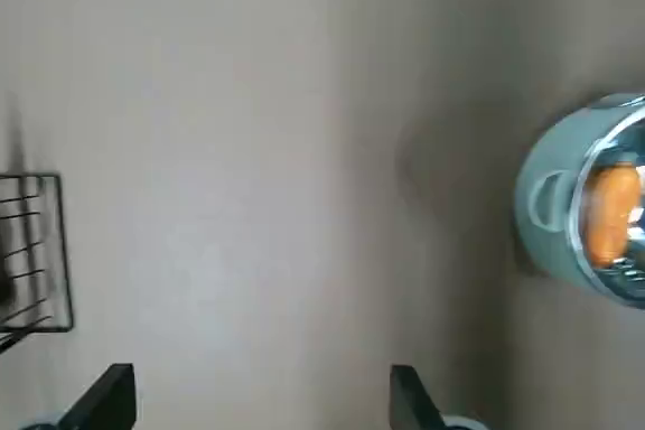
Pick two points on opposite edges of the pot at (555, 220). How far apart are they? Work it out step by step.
Physical size ~ 22.3 cm
Opposite edges: (579, 109), (579, 286)
Size in the image = 286 - 109 = 177 px
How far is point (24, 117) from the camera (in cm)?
59.3
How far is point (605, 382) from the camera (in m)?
0.64
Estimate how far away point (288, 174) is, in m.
0.60
